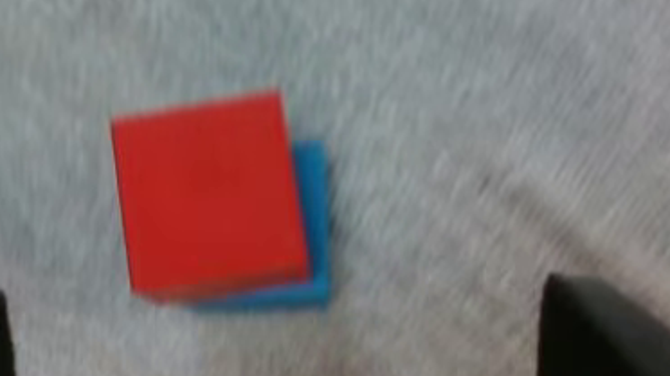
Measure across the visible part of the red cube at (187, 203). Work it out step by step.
Physical size: about 4.2 cm
Edges: (120, 215), (298, 184)
Size in the image = sqrt((298 - 120)^2 + (215 - 184)^2) = 181 px
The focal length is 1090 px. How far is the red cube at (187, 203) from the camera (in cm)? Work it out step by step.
Depth = focal length * physical size / size in the image = 1090 * 4.2 / 181 = 25.3 cm
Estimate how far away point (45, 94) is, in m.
0.326
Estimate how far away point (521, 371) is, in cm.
29.3
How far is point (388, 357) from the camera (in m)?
0.298
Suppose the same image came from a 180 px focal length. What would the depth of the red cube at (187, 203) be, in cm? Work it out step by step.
Depth = focal length * physical size / size in the image = 180 * 4.2 / 181 = 4.2 cm
